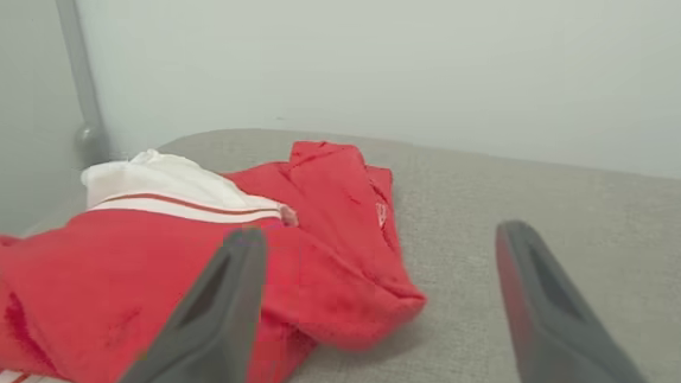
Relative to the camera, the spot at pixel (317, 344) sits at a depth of 0.281 m.
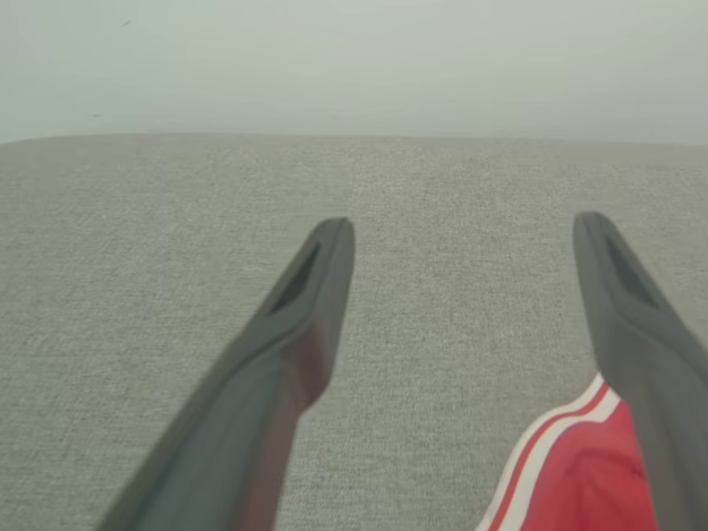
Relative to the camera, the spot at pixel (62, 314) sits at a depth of 0.332 m.
